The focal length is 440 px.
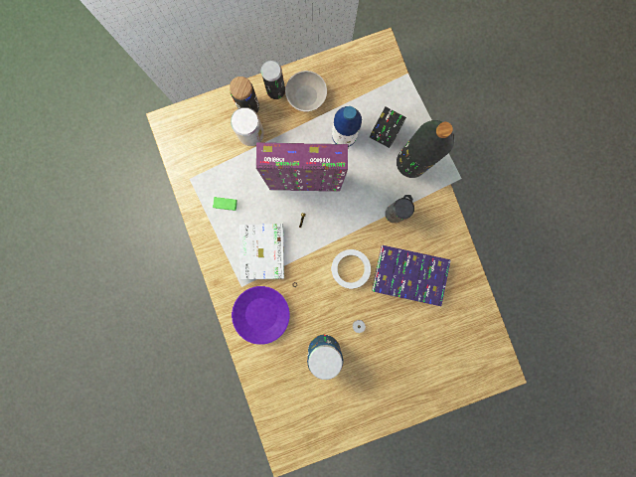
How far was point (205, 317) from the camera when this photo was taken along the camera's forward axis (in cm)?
194.8

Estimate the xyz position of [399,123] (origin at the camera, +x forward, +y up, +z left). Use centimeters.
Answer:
(115.3, 30.3, -21.6)

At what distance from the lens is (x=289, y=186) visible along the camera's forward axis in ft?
3.740

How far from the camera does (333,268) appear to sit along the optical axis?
46.44 inches

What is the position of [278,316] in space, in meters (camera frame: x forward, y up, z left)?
(1.190, -0.212, 0.107)

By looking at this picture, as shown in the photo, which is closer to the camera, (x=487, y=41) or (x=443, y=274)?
(x=443, y=274)

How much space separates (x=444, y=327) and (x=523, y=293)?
957 millimetres

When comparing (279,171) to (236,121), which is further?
(236,121)

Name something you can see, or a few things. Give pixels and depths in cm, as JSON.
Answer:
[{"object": "block", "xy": [225, 204], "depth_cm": 118.8}, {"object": "box", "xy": [388, 127], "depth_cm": 115.2}, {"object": "jar", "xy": [324, 357], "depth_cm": 104.9}, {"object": "can", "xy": [399, 211], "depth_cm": 107.5}]

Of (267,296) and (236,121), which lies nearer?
(236,121)

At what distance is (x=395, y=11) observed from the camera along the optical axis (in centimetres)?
202.3

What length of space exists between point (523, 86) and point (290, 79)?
1.334m

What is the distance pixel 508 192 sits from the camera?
6.515 feet

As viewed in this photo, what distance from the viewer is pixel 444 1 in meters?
2.027

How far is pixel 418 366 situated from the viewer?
1192 mm

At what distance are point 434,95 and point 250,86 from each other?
1.193 metres

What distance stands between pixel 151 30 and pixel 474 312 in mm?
1203

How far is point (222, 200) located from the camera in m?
1.189
